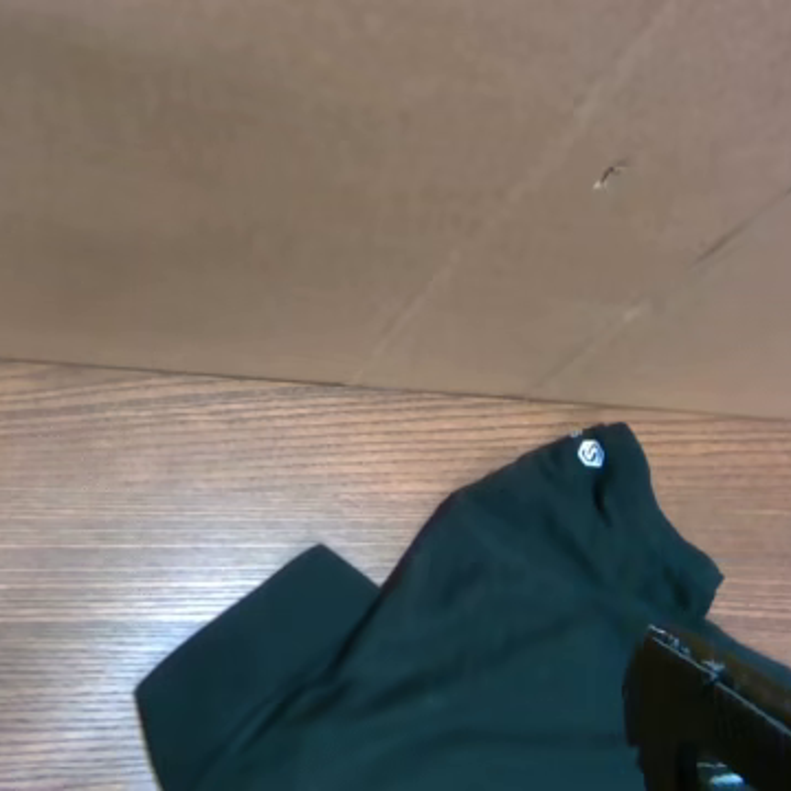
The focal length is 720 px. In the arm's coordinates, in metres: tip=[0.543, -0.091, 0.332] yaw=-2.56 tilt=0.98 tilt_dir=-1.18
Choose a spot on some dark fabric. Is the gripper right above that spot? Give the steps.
Dark fabric: pixel (436, 684)
Spot straight below the gripper: (125, 747)
Offset right in the picture ~ 0.183 m
Offset up in the picture ~ 0.038 m
Picture right, in the arm's axes = (cos(yaw), sin(yaw)) = (cos(-2.56), sin(-2.56)) = (-0.836, -0.549)
Picture up, in the arm's axes = (-sin(yaw), cos(yaw)) = (0.549, -0.836)
Move = offset right * picture right + offset up * picture up = 0.183 * (-0.836, -0.549) + 0.038 * (0.549, -0.836) = (-0.132, -0.132) m
New position = tip + move = (0.543, -0.091) + (-0.132, -0.132) = (0.411, -0.223) m
Length of the move = sqrt((-0.132)**2 + (-0.132)**2) = 0.187 m
Lined up (within 0.02 m)? 0.187 >= 0.02, so no
